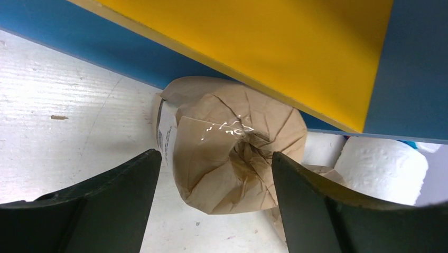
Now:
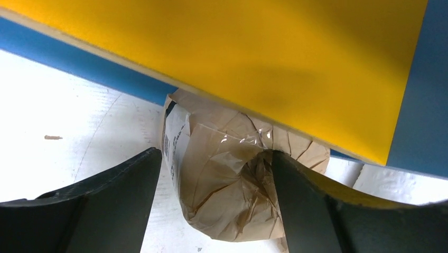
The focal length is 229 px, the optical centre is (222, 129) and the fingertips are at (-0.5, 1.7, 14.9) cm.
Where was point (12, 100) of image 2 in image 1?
[18, 81]
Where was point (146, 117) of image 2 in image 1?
[146, 99]
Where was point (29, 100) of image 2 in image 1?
[34, 81]
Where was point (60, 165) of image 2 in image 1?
[66, 144]
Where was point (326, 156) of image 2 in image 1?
[304, 132]
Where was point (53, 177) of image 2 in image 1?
[60, 155]
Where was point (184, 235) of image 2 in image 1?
[183, 210]
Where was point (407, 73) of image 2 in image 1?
[378, 55]
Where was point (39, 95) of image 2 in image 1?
[44, 76]
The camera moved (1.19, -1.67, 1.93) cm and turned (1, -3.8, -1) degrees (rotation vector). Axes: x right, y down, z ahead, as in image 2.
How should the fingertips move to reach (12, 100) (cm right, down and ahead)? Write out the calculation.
Same point in image 1: (18, 81)
Lens distortion: small
With the camera's turn undone = (18, 81) rotated by (-1, 3.8, 1) degrees = (45, 84)
Disparity in x = 45 - 12 = 33 px
Pixels from centre = 45 - 222 = -177 px
Depth = (focal length * move right - pixels from centre * move ahead) / disparity = (229 * 1.19 - (-177) * 1.93) / 33 = (272.51 - (-341.61)) / 33 = 614.12 / 33 = 18.6 cm
Right of the camera ≈ -17.3 cm
Down from the camera ≈ -2.3 cm
Offset = (right, down, depth) - fingertips = (-17.3, -2.3, 18.6) - (-0.5, 1.7, 14.9) = (-16.8, -4.0, 3.7) cm
Between the fingers? no
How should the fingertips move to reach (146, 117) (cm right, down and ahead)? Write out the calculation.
Same point in image 1: (146, 99)
Lens distortion: small
With the camera's turn undone = (146, 99) rotated by (-1, 3.8, 1) degrees = (163, 102)
Disparity in x = 163 - 146 = 17 px
Pixels from centre = 163 - 222 = -59 px
Depth = (focal length * move right - pixels from centre * move ahead) / disparity = (229 * 1.19 - (-59) * 1.93) / 17 = (272.51 - (-113.87)) / 17 = 386.38 / 17 = 22.7 cm
Right of the camera = (x - centre x) * depth / focal length = (146 - 222) * 22.7 / 229 = -7.5 cm
Down from the camera = (y - centre y) * depth / focal length = (117 - 129) * 22.7 / 229 = -1.2 cm
Offset = (right, down, depth) - fingertips = (-7.5, -1.2, 22.7) - (-0.5, 1.7, 14.9) = (-7.0, -2.9, 7.8) cm
Between the fingers? no
